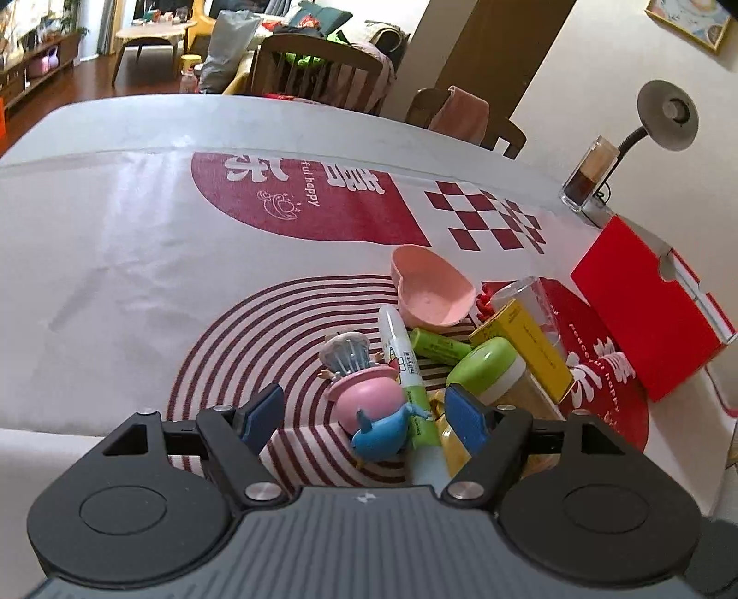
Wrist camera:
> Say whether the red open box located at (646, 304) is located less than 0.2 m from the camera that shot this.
no
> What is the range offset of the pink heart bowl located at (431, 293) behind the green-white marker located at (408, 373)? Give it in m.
0.076 m
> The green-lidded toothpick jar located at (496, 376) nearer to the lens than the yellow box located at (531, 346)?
yes
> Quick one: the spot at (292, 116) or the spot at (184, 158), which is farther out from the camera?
the spot at (292, 116)
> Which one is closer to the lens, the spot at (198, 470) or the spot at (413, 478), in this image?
the spot at (198, 470)
